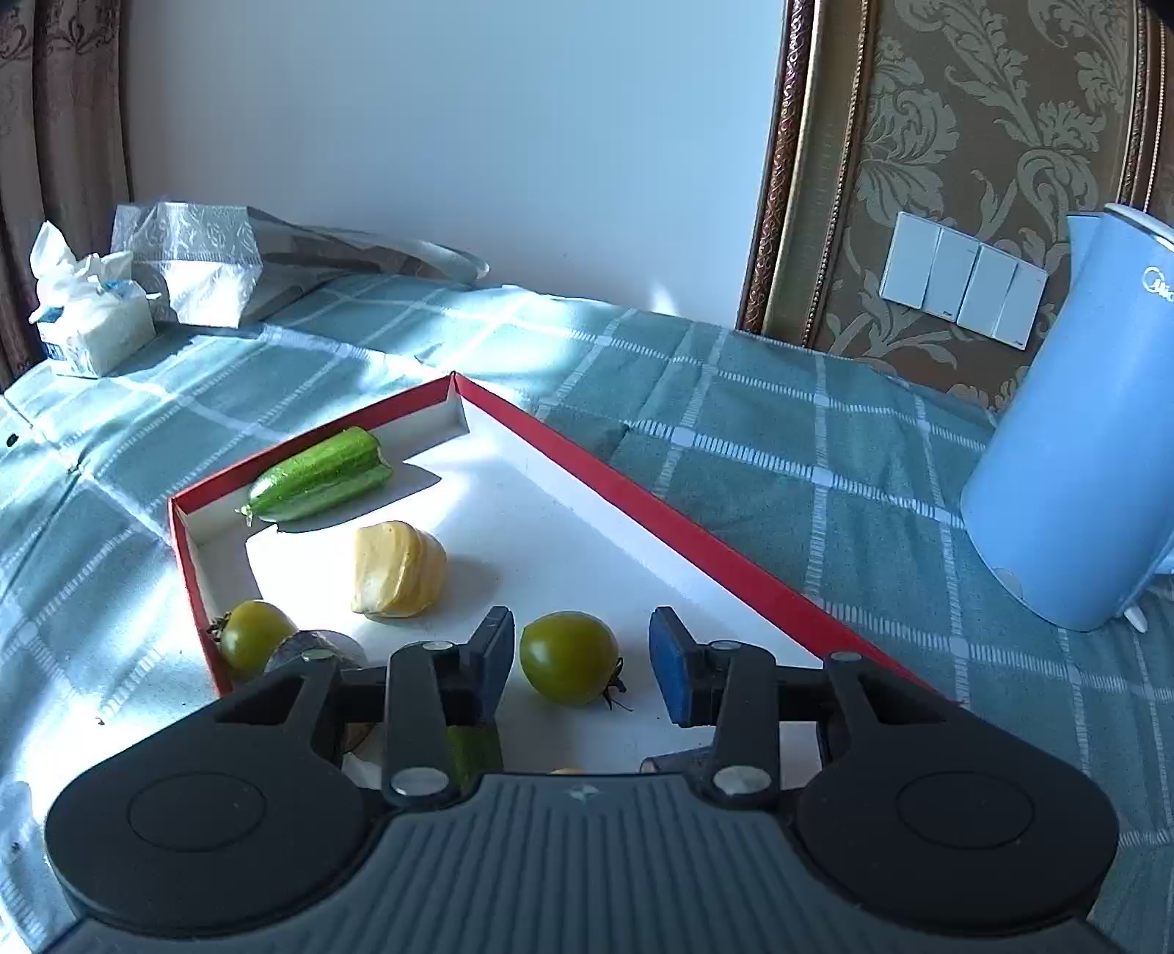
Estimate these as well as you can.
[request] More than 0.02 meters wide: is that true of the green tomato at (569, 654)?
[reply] yes
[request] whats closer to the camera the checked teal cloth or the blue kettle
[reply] blue kettle
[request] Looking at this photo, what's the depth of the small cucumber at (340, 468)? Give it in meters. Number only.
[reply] 0.258
